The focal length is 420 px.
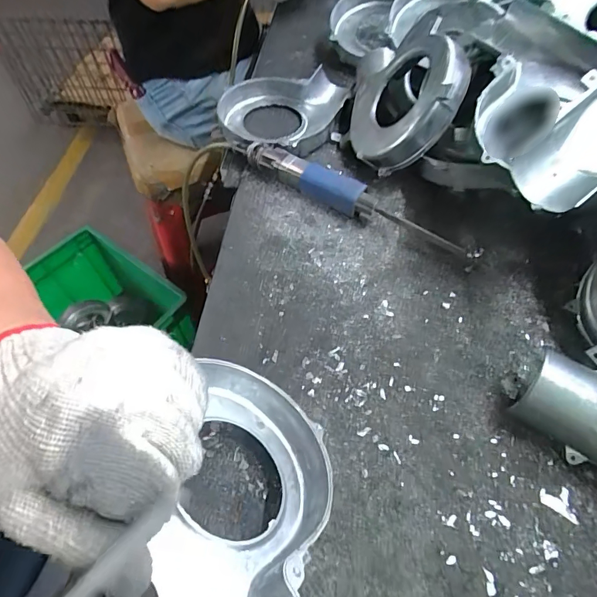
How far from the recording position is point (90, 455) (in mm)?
171

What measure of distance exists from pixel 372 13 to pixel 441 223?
0.41m

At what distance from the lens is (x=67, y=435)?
17.1 centimetres

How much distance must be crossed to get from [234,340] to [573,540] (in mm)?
295

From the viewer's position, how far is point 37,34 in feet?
4.97

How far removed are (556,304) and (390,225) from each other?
17.6 cm

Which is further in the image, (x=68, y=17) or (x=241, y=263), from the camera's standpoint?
(x=68, y=17)

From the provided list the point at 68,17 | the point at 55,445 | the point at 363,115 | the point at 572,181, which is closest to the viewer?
the point at 55,445

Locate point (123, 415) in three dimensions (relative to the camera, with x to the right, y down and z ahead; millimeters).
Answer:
(-78, 52, 184)

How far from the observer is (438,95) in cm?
40.0

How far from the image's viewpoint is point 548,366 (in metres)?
0.30

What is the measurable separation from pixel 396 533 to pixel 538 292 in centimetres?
25.6

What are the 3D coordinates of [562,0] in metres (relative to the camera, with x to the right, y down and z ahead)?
(0.291, -0.329, 0.458)

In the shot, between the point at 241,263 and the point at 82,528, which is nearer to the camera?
the point at 82,528

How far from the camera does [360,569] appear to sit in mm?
281

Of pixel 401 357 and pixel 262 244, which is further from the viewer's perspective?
pixel 262 244

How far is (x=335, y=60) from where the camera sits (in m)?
0.62

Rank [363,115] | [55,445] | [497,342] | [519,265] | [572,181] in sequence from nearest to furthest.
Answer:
1. [55,445]
2. [572,181]
3. [497,342]
4. [519,265]
5. [363,115]

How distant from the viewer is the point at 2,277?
0.29 m

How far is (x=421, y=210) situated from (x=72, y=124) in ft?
5.88

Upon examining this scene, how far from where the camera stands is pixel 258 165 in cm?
49.1

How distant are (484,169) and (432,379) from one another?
20.8cm

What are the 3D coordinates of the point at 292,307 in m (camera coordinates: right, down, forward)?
(-0.006, 0.009, 0.400)
